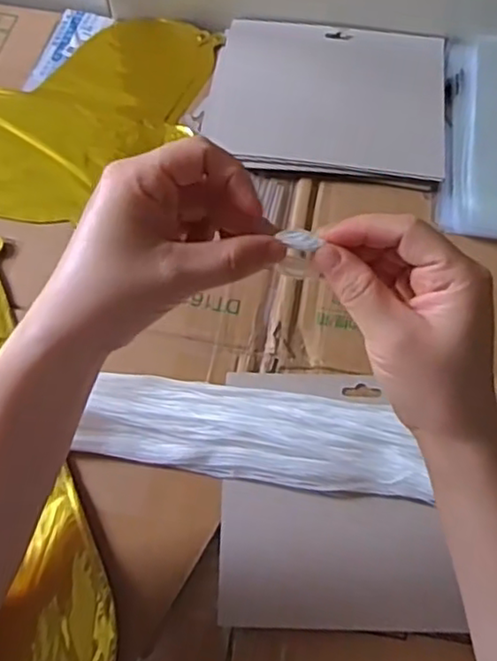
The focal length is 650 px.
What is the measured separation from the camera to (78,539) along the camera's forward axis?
1.396 ft

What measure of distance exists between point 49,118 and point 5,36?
0.130 meters

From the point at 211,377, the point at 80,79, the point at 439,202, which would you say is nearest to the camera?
the point at 211,377

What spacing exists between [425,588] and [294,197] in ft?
1.016

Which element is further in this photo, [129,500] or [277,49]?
[277,49]

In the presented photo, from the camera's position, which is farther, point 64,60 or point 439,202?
point 64,60

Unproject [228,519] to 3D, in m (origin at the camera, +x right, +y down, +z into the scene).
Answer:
(-0.013, 0.125, 0.437)

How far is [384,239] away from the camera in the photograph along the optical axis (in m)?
0.280

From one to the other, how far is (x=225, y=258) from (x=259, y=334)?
0.713 ft

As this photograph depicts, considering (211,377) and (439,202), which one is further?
(439,202)

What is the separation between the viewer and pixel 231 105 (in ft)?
1.924

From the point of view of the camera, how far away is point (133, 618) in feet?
1.353

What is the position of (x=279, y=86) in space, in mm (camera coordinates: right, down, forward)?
(29, -228, 601)

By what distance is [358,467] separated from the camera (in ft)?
1.443

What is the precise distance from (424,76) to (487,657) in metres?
0.474

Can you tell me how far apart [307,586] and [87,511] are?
0.151 meters

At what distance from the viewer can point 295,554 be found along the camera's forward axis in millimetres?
435

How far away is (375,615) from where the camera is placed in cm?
42.3

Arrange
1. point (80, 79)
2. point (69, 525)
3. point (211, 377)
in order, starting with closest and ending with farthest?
point (69, 525) → point (211, 377) → point (80, 79)

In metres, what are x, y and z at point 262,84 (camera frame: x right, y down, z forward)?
(0.013, -0.229, 0.599)

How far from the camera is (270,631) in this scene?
0.418 m

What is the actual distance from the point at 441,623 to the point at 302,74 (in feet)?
1.543

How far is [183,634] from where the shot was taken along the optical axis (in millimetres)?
416
